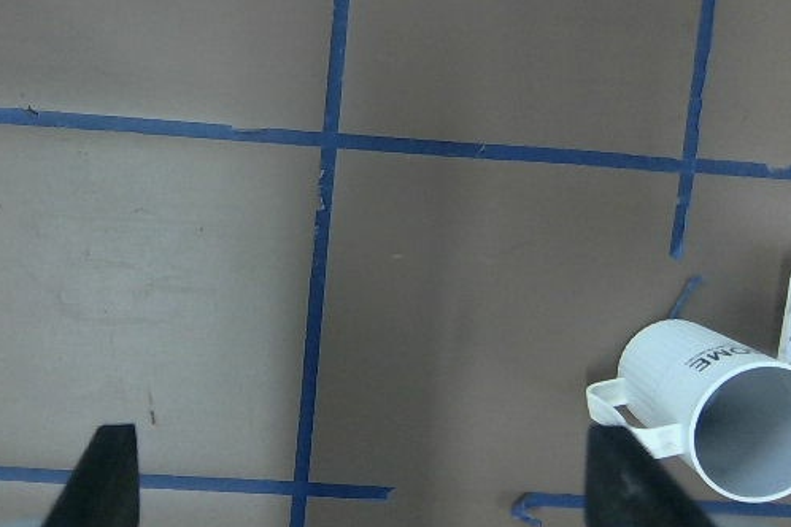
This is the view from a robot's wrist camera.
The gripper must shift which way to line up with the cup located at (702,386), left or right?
Right.
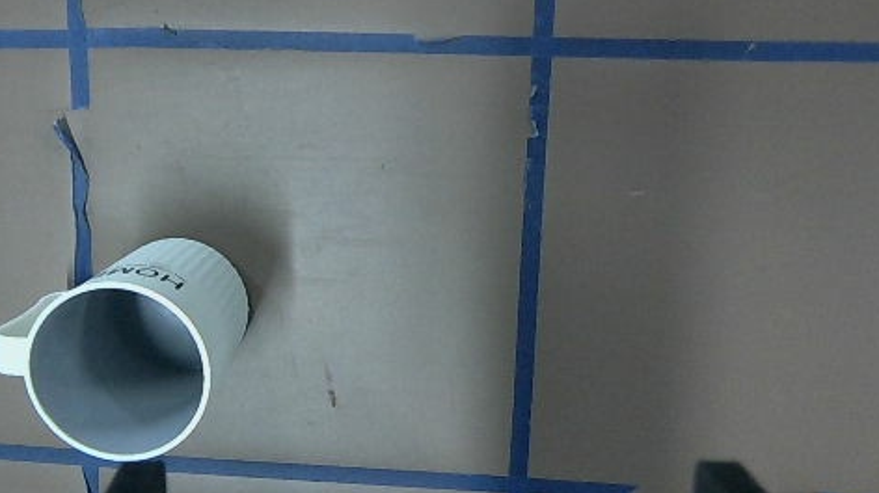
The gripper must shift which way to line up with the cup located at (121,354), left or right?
Left.
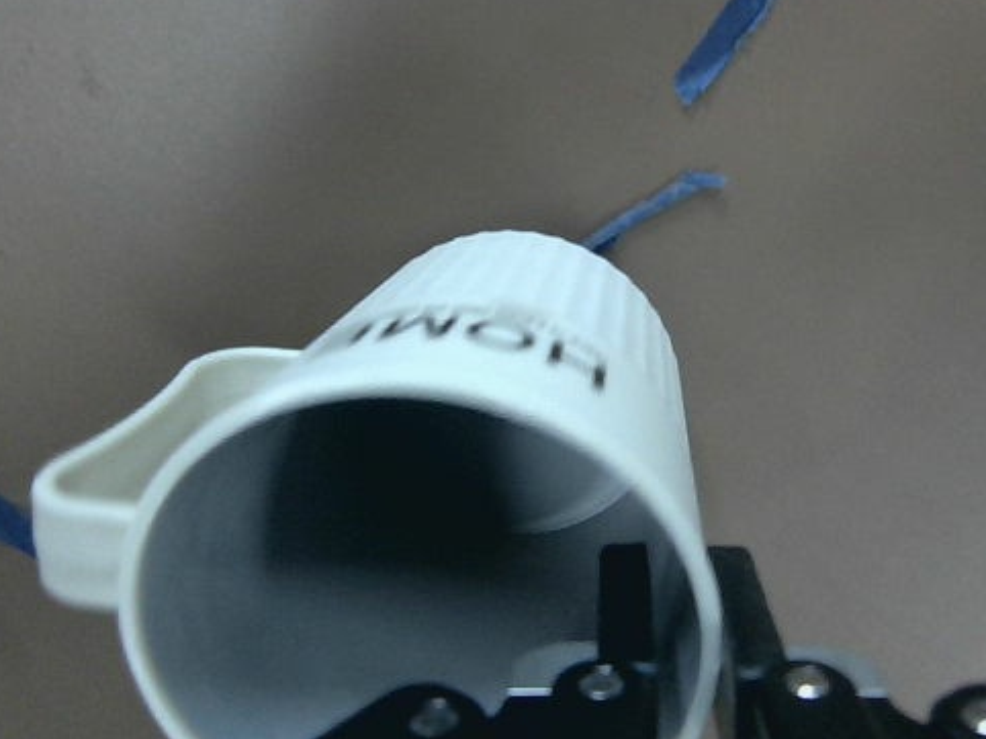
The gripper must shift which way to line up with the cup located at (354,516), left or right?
Left.
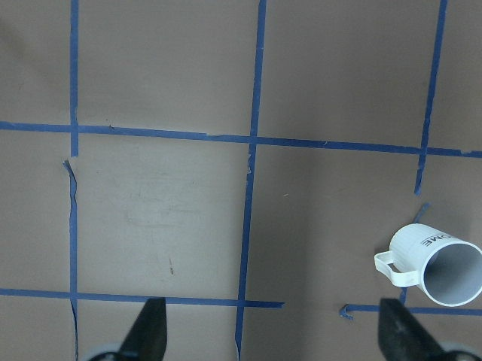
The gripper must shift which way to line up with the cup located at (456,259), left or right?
Right.
